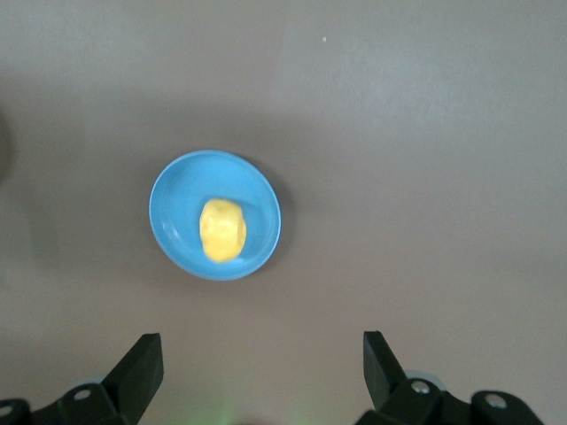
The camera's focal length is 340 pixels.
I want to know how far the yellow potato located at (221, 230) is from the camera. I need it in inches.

18.6

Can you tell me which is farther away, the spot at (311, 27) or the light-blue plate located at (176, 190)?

light-blue plate located at (176, 190)

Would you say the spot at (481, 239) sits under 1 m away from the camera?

Yes.

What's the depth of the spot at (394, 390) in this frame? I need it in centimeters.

11.0

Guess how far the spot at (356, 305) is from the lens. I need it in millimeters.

547

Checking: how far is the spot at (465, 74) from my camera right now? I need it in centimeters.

42.6

